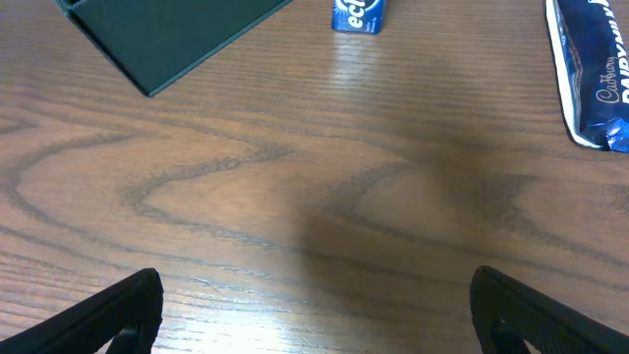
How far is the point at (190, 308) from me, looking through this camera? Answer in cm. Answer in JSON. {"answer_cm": 18.6}
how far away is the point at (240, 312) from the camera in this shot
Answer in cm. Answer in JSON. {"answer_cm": 18.4}
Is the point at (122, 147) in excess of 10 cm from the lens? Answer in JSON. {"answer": true}
